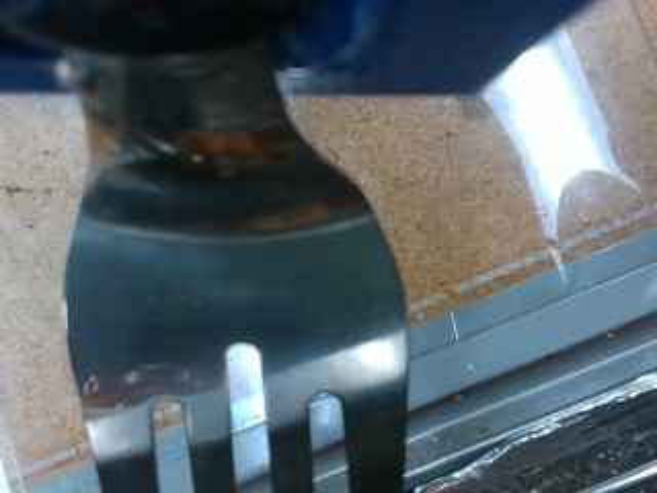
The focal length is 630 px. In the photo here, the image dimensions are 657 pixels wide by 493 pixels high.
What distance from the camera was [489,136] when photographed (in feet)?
0.828

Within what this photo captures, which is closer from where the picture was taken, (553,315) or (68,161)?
(553,315)

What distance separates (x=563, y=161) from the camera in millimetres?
253

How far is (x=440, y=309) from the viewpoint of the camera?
0.197 meters

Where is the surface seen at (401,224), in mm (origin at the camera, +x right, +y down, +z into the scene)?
(26, -8, 257)

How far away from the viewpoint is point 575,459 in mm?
193

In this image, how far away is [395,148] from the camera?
0.254 meters

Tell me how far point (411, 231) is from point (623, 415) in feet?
0.349

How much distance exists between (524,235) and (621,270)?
0.224 feet

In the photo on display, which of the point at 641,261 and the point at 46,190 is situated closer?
the point at 641,261

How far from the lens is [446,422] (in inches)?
7.29

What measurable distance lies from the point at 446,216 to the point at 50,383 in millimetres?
179

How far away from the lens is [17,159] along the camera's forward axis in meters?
0.256

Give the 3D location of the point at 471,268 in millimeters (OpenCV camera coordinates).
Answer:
(55, 10, 258)

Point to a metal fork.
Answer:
(237, 288)

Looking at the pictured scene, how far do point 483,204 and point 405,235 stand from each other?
0.034 metres

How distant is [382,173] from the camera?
255 millimetres
